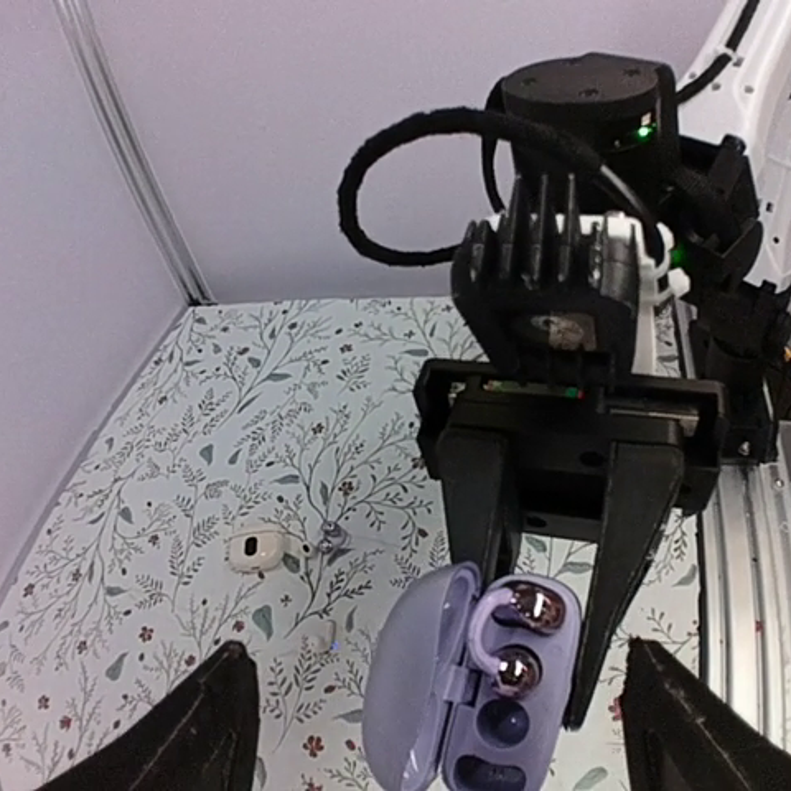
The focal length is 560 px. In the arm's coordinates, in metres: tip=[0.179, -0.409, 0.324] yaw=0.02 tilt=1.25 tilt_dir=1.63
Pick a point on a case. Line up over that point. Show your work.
Case: pixel (434, 712)
Going straight down, the gripper lands at: (464, 716)
Offset right in the image ≈ -0.007 m
Offset up in the image ≈ 0.000 m
Image right, in the arm's axes = (cos(yaw), sin(yaw)) = (cos(0.02), sin(0.02)) = (1.000, 0.020)
Image up, in the arm's axes = (-sin(yaw), cos(yaw)) = (-0.020, 1.000)
Move = offset right × image right + offset up × image up = -0.007 × (1.000, 0.020) + 0.000 × (-0.020, 1.000) = (-0.007, 0.000) m
Goal = tip + move = (0.179, -0.409) + (-0.007, 0.000) = (0.172, -0.409) m
Distance to move = √((-0.007)² + 0.000²) = 0.007 m
Lined up before the move (within 0.02 m)? 0.007 < 0.02, so yes
